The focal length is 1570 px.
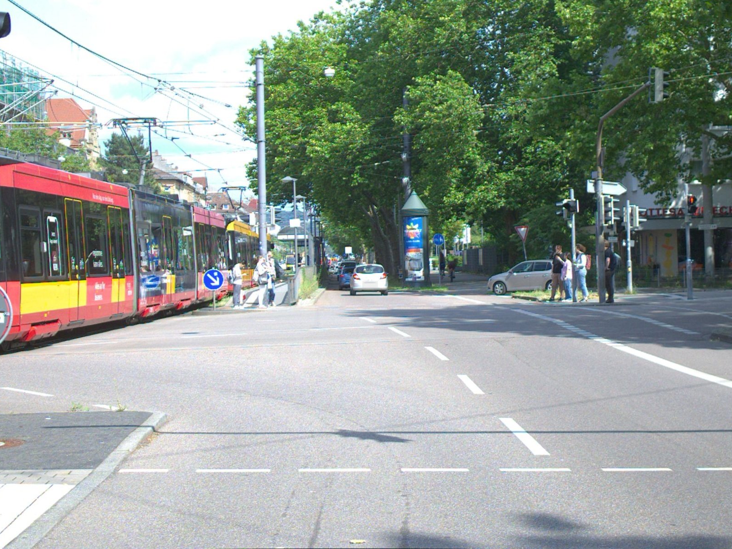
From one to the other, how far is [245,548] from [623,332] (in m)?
22.9

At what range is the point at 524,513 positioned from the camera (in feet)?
30.0

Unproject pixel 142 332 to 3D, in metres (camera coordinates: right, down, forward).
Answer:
(-4.64, 1.19, 32.35)

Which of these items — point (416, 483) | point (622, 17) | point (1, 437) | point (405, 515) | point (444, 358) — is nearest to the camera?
point (405, 515)

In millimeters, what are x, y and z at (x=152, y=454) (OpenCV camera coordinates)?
(-1602, 1344, 11733)

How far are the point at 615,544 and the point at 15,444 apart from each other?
572 cm

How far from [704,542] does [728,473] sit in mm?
2693

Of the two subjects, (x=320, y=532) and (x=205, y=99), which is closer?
(x=320, y=532)

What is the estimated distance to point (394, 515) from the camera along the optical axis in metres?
9.04

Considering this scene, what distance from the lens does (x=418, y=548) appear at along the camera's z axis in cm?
808

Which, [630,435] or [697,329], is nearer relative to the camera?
[630,435]

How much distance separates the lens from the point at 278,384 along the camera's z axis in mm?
19272

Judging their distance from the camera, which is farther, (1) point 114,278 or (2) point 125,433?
(1) point 114,278

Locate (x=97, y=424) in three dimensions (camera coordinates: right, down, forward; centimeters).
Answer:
(-230, 128, 1339)

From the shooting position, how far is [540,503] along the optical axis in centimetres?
956

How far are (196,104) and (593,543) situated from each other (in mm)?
43261

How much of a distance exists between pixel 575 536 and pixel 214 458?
12.6 ft

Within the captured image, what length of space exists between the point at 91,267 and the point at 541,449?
19355 millimetres

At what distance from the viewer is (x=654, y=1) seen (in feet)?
208

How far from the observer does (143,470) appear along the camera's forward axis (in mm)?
10929

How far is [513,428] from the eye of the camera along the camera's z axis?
45.4 feet

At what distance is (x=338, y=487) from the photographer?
10175 mm

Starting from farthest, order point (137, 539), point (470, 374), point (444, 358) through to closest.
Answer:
point (444, 358)
point (470, 374)
point (137, 539)
